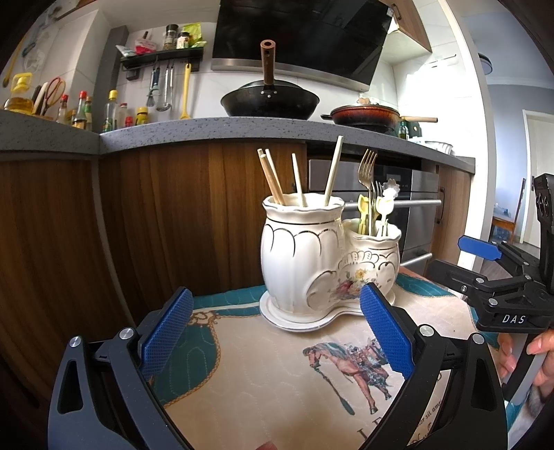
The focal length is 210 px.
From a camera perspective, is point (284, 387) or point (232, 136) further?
point (232, 136)

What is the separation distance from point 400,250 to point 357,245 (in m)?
0.559

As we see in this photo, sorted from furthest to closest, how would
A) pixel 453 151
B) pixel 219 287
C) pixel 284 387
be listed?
pixel 453 151 > pixel 219 287 > pixel 284 387

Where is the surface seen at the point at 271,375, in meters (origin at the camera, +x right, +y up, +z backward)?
(-0.006, -0.142, -0.171)

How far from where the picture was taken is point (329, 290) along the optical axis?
207mm

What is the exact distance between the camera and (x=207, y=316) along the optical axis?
0.246 m

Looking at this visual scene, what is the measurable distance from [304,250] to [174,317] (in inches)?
5.16

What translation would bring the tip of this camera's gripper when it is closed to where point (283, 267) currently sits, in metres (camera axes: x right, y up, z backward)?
(0.006, -0.002, -0.069)

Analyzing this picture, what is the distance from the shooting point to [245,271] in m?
0.481

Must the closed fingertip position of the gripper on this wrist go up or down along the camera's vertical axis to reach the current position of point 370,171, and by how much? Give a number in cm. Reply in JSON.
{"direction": "up", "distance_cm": 11.9}

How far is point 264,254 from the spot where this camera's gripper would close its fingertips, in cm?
8.6

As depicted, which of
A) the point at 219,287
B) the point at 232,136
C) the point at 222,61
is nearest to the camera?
the point at 232,136

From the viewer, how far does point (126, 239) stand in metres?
0.373

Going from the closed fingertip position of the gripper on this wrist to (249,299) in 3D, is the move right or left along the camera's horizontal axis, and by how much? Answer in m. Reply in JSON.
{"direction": "left", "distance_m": 0.040}

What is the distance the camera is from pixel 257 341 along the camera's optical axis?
216 mm

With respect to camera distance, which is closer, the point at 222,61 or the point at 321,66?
the point at 222,61

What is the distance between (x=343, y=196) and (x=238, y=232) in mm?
275

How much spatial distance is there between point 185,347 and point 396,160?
0.803m

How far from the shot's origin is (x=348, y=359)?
7.26 inches

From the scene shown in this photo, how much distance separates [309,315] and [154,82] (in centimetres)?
103.2

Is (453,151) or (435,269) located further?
(453,151)

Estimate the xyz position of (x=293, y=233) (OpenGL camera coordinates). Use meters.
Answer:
(0.015, -0.004, -0.192)

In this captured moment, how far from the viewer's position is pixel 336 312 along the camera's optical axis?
9.15 inches

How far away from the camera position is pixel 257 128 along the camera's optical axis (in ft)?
1.243

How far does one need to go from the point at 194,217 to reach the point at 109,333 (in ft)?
1.012

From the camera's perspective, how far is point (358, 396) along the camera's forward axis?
0.451 ft

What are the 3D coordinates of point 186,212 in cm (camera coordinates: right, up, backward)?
(-18.3, 3.4, -40.4)
